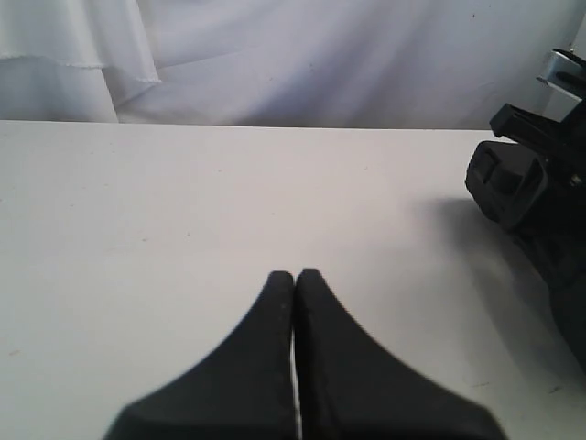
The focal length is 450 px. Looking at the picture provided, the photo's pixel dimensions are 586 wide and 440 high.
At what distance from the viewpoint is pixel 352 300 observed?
380mm

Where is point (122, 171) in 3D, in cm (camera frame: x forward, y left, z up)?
(56.7, 21.2, 3.5)

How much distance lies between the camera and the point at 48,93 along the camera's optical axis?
2.589 feet

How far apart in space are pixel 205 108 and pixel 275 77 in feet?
0.475

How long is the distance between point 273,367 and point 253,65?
2.571 ft

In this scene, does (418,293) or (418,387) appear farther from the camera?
(418,293)

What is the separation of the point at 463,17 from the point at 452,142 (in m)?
0.276

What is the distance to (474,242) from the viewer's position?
0.450 m

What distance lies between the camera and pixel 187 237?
0.452 m

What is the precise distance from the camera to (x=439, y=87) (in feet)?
2.786

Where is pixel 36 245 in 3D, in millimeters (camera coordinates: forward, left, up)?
(440, 247, -44)

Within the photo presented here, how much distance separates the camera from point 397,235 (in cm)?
45.8

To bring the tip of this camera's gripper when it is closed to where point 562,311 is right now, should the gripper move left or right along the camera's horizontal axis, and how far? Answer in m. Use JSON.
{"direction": "right", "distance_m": 0.184}

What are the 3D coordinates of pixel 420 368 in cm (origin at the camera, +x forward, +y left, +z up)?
(32.4, -9.2, -12.1)

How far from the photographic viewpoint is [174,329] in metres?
0.352

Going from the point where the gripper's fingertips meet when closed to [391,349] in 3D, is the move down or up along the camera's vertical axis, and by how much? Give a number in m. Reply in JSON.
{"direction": "down", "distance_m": 0.080}

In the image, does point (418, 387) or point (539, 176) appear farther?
point (539, 176)

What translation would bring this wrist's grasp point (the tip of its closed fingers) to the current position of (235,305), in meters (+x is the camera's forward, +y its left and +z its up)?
(0.255, 0.048, -0.056)

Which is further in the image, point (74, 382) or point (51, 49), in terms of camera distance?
point (51, 49)

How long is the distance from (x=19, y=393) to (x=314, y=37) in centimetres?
66.7

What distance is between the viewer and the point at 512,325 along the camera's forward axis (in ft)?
1.174

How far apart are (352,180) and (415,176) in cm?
8.0

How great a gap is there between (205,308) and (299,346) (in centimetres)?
28.7

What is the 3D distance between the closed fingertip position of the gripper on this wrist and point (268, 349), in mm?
44

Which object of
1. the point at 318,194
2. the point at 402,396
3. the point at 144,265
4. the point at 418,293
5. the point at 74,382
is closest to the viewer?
the point at 402,396

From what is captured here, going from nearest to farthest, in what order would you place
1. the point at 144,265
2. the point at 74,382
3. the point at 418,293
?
1. the point at 74,382
2. the point at 418,293
3. the point at 144,265

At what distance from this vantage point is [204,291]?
388 millimetres
